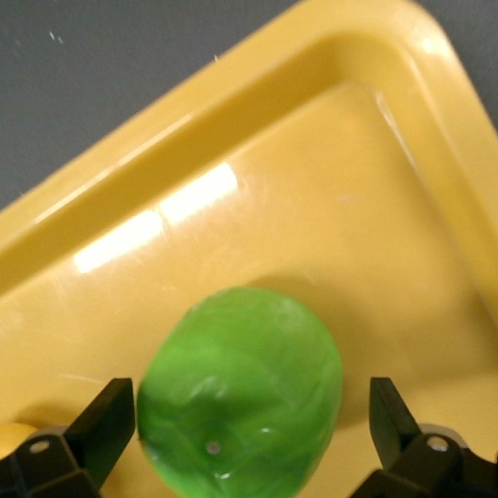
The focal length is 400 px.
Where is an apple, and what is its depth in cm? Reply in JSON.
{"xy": [241, 394], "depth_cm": 12.3}
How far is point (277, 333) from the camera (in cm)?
13.5
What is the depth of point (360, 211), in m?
0.17
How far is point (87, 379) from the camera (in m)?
0.21
